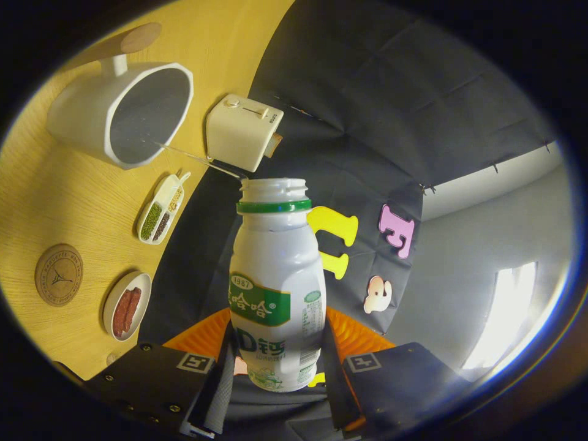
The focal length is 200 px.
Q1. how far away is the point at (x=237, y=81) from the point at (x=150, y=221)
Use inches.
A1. Roughly 19.4 in in a straight line.

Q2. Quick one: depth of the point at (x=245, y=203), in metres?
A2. It's 0.091 m away.

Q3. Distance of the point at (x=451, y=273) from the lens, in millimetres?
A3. Depth: 1519 mm.

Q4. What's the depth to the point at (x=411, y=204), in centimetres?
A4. Close to 138.8 cm.

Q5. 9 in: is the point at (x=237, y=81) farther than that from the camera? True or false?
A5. True

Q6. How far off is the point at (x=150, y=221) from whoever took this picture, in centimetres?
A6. The point at (x=150, y=221) sits about 34.4 cm away.

